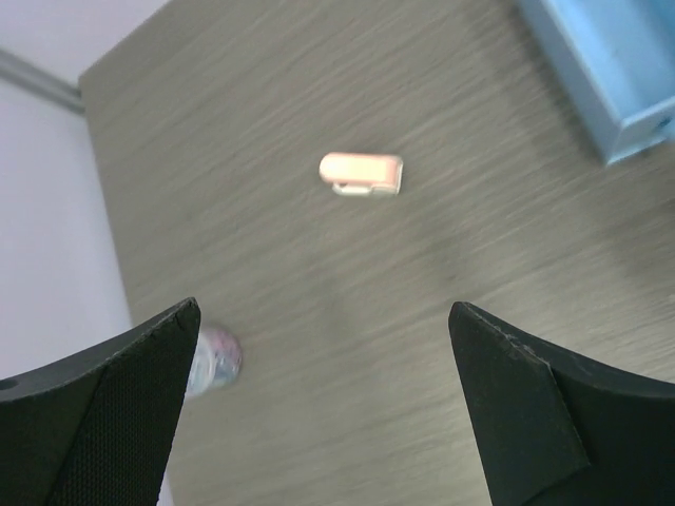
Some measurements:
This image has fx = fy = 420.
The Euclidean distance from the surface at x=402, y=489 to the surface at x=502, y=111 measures 32 centimeters.
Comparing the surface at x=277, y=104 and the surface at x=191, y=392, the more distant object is the surface at x=277, y=104.
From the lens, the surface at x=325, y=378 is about 37 centimeters away.
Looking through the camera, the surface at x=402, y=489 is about 33 centimeters away.
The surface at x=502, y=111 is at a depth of 34 centimeters.
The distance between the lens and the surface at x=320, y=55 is 41 centimeters.
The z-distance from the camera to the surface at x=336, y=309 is 37 centimeters.
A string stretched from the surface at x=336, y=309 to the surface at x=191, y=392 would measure 15 centimeters.
